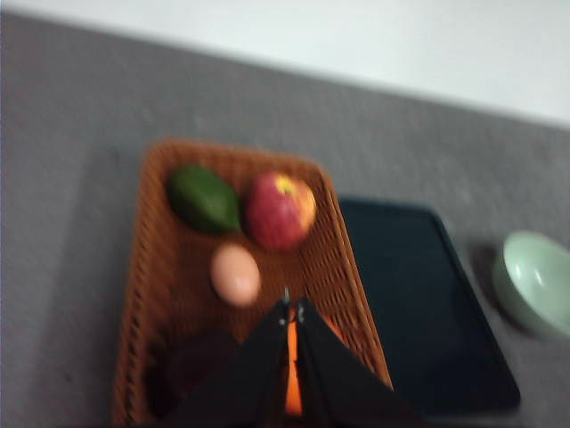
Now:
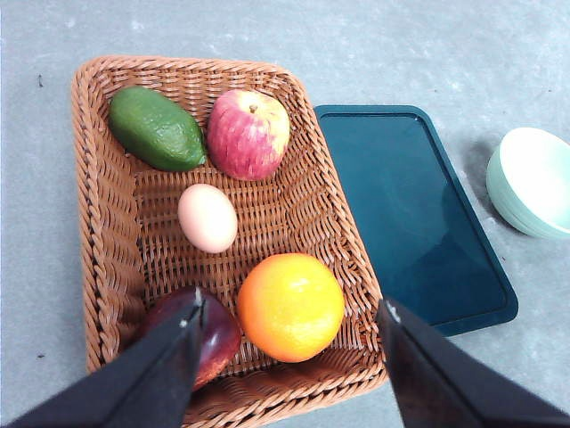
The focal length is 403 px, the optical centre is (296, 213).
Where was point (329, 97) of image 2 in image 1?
[351, 192]
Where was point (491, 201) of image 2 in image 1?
[497, 299]
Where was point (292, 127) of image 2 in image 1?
[316, 210]
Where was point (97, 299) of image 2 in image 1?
[134, 326]
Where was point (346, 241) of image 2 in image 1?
[356, 309]
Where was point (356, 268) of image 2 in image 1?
[364, 336]
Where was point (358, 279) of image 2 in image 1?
[364, 346]
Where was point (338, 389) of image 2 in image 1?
out of view
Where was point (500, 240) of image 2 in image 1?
[504, 335]
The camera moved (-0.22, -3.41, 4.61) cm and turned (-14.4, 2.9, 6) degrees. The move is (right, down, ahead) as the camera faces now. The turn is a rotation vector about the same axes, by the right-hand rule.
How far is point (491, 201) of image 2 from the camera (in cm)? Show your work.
In image 1: (497, 299)
Lens distortion: small
With the camera's turn undone = (497, 299) rotated by (14.4, -2.9, -6) degrees = (472, 176)
Disparity in y = 176 - 201 = -25 px
Pixels from centre = 176 - 213 = -37 px
Depth = (focal length × move down - pixels from centre × move ahead) / disparity = (403 × (-3.41) - (-37) × 4.61) / (-25) = (-1374.23 - (-170.57)) / (-25) = -1203.66 / (-25) = 48.1 cm
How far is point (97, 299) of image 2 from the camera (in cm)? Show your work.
In image 1: (134, 326)
Lens distortion: small
With the camera's turn undone = (134, 326) rotated by (14.4, -2.9, -6) degrees = (125, 240)
Disparity in y = 240 - 299 = -59 px
Pixels from centre = 240 - 213 = 27 px
Depth = (focal length × move down - pixels from centre × move ahead) / disparity = (403 × (-3.41) - 27 × 4.61) / (-59) = (-1374.23 - 124.47) / (-59) = -1498.7 / (-59) = 25.4 cm
